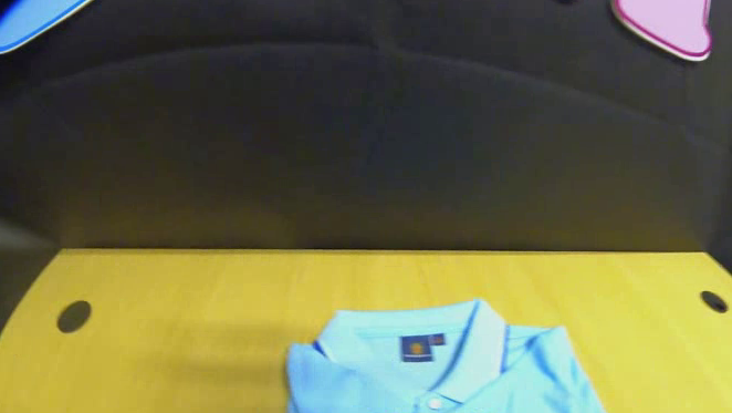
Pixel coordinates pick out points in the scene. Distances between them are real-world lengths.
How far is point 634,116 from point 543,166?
0.110m

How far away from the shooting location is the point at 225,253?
392 mm

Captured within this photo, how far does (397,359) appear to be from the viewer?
0.871 ft

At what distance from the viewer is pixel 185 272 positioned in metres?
0.358

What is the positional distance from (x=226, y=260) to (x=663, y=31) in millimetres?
510

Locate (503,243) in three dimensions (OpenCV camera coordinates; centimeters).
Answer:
(15.5, 4.5, 38.3)

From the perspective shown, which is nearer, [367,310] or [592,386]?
[592,386]

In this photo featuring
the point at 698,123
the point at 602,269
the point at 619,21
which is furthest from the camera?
the point at 602,269

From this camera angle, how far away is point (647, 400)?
0.604ft

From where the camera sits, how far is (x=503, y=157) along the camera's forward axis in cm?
29.4

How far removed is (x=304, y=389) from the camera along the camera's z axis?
22.6 centimetres

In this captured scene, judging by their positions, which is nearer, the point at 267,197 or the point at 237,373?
the point at 237,373

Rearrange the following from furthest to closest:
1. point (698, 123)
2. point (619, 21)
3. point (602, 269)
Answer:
point (602, 269) > point (698, 123) > point (619, 21)

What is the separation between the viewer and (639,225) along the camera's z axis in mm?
357

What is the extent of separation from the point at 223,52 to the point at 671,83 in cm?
38.0

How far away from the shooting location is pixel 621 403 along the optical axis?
18.8cm

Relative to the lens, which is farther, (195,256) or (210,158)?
(195,256)

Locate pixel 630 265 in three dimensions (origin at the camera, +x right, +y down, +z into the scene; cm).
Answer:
(34.6, 7.6, 37.3)

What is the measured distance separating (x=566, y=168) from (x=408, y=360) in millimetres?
246

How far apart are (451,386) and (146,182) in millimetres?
340

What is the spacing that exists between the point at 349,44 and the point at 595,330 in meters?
0.352

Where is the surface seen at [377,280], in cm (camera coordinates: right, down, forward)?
(1.1, 8.4, 35.2)

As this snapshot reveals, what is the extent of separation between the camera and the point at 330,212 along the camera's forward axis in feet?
1.123
